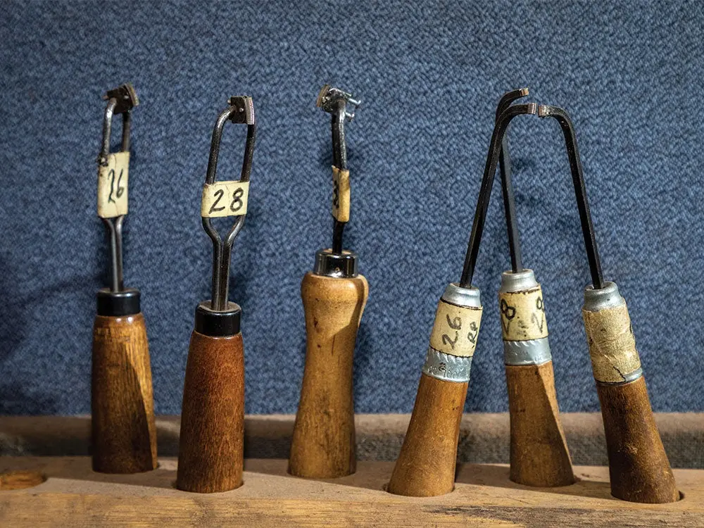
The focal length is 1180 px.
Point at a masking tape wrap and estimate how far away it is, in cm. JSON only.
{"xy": [612, 345], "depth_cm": 62.2}
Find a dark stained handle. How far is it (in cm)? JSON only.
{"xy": [212, 415], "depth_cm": 63.3}
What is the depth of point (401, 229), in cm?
71.7
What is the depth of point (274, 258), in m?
0.72
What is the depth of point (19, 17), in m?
0.70
